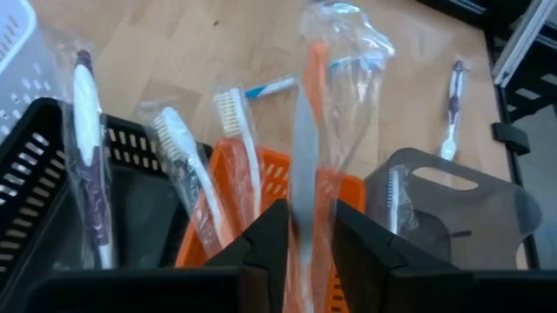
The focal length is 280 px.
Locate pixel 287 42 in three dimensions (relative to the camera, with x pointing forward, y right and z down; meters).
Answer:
(0.317, 0.008, -0.132)

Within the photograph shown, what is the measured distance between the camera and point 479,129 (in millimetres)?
356

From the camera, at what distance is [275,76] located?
0.963 ft

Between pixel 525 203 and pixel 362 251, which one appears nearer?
pixel 362 251

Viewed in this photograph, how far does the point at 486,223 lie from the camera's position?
24.4 centimetres

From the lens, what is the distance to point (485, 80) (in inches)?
15.71

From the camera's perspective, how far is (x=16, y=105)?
15.5 cm

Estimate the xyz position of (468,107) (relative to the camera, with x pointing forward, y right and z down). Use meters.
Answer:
(0.365, 0.246, -0.068)

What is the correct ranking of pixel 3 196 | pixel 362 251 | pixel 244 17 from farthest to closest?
1. pixel 244 17
2. pixel 3 196
3. pixel 362 251

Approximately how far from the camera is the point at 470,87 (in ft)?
1.255

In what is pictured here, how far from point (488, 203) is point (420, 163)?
8.2cm

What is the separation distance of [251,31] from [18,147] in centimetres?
23.1

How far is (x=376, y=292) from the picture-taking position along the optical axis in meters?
0.065

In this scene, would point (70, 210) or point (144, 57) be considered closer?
point (70, 210)

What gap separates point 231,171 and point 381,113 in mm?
206

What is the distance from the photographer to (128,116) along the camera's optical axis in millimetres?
235

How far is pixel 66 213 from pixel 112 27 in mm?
175
